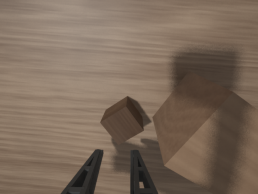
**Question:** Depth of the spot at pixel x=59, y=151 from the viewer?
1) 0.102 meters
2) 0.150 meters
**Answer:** 2

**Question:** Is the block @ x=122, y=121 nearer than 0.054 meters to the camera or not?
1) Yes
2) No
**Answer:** 2

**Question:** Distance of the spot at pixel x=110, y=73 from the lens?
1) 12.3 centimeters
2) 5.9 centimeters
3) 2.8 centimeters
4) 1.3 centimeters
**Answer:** 1

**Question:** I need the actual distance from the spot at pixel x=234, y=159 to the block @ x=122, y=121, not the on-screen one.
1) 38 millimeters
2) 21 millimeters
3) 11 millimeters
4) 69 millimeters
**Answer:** 4

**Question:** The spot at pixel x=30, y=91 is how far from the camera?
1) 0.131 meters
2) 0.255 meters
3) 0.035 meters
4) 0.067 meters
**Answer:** 1

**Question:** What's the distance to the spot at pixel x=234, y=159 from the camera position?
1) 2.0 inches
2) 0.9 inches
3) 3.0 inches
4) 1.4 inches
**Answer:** 3

